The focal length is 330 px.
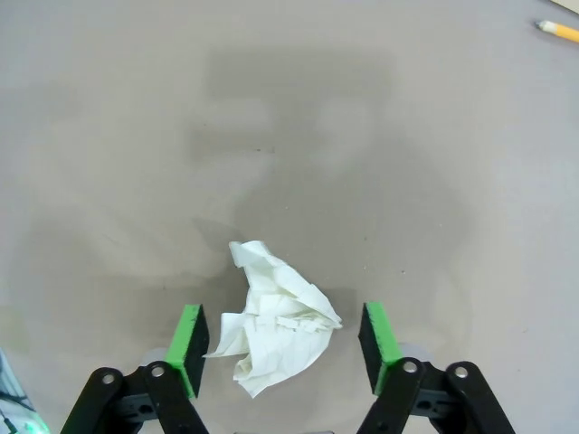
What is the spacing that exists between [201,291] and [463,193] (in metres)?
0.13

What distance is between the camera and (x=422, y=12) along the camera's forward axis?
0.12 metres

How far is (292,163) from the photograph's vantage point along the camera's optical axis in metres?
0.14

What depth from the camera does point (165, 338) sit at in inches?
6.24

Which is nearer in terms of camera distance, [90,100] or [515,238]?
[90,100]

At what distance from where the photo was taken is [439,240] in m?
0.15

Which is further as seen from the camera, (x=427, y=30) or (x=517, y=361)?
(x=517, y=361)

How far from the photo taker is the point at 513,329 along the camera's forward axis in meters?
0.17

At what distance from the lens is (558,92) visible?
0.411 feet

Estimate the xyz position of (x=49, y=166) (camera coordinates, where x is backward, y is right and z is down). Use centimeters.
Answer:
(-13.1, -12.0, -2.9)

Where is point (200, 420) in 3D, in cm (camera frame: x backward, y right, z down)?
(-7.3, -2.3, 5.1)

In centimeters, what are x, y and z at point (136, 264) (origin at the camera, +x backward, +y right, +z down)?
(-14.6, -7.4, 1.9)

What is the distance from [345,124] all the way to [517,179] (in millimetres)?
95

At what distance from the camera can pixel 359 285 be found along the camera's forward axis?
15.2 cm

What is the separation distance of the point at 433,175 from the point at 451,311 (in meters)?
0.07

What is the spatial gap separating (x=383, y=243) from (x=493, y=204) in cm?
6.2

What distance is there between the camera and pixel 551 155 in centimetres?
13.5

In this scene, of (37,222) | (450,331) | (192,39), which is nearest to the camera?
(192,39)

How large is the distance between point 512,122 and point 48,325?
283 millimetres

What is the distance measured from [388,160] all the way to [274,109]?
5.3cm

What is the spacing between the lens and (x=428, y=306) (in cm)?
15.7

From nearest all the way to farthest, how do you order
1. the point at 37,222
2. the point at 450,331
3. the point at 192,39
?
the point at 192,39 < the point at 37,222 < the point at 450,331

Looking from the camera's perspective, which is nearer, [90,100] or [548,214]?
[90,100]
